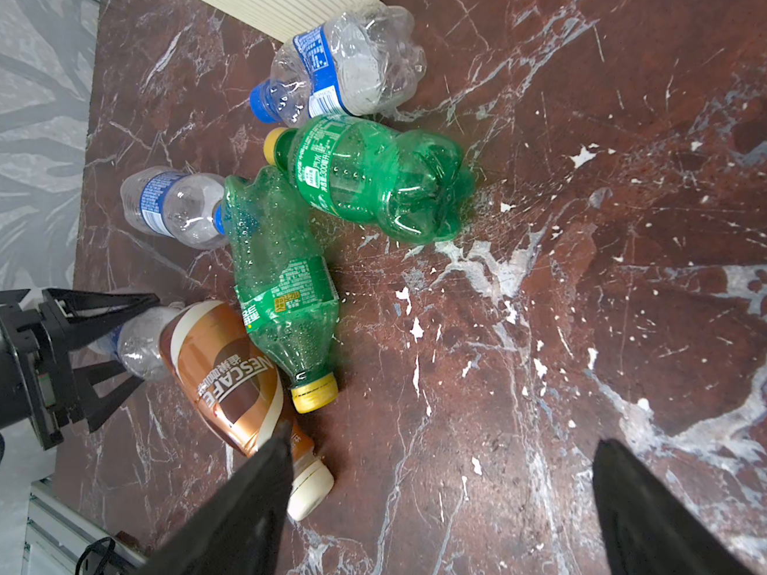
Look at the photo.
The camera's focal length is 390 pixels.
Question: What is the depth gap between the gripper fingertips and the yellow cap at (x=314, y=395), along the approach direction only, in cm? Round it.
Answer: 13 centimeters

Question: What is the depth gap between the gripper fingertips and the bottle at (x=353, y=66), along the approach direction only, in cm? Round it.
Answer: 21 centimeters

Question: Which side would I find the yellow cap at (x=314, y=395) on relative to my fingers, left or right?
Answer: Left

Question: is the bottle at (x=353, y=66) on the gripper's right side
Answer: No

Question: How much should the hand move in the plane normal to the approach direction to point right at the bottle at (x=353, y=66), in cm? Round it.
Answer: Left by 5 centimeters, up by 6 centimeters

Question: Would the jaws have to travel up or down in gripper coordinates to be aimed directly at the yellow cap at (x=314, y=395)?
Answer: Down

